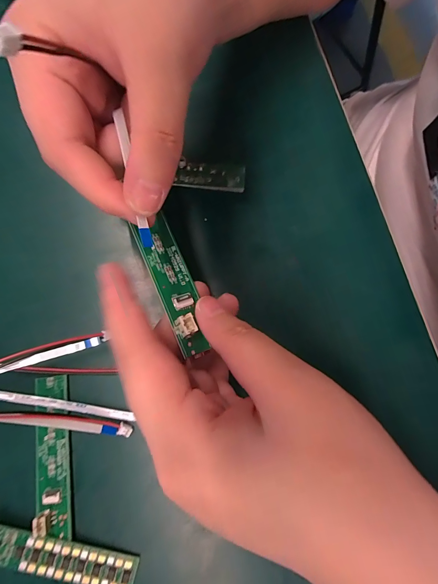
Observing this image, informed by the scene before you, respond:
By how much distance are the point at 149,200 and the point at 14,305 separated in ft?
0.438

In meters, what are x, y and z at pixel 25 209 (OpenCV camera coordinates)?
(-0.127, -0.054, 0.207)

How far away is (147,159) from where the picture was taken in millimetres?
112

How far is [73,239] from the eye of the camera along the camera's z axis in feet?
0.662

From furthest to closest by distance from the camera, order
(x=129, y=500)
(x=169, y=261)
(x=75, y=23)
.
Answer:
(x=129, y=500), (x=169, y=261), (x=75, y=23)

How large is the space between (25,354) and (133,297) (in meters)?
0.084

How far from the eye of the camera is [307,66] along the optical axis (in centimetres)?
22.3

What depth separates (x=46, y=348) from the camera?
0.535 feet

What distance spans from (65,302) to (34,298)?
0.019 m

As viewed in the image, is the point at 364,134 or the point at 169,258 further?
the point at 364,134

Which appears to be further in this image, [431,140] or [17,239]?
[17,239]

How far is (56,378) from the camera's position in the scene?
0.178m

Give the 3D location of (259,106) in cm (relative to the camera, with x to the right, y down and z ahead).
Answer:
(2.6, -12.1, 20.5)

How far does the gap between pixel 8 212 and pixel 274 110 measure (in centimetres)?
18.8

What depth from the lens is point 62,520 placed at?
162 mm

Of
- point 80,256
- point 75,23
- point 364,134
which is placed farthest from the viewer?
point 364,134

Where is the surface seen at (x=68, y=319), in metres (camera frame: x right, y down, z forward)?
(-0.094, 0.017, 0.196)

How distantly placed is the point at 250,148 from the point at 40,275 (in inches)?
6.17

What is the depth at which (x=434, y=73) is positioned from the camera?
169 millimetres

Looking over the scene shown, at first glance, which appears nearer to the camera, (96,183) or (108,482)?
(96,183)

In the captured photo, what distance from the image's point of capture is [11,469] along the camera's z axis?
175 mm

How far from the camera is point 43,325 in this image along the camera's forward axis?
0.195 meters

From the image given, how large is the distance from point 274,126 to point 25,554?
28.1cm
